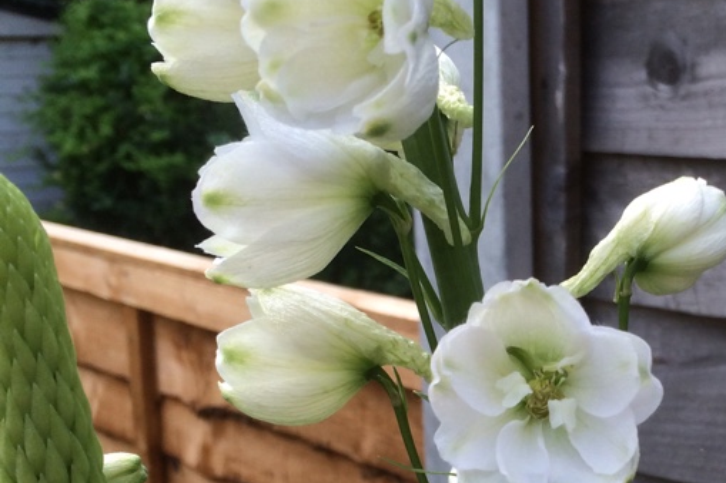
**How far should the jaws open to grab the drooping flower head at (295,198)?**
roughly 3.1 cm

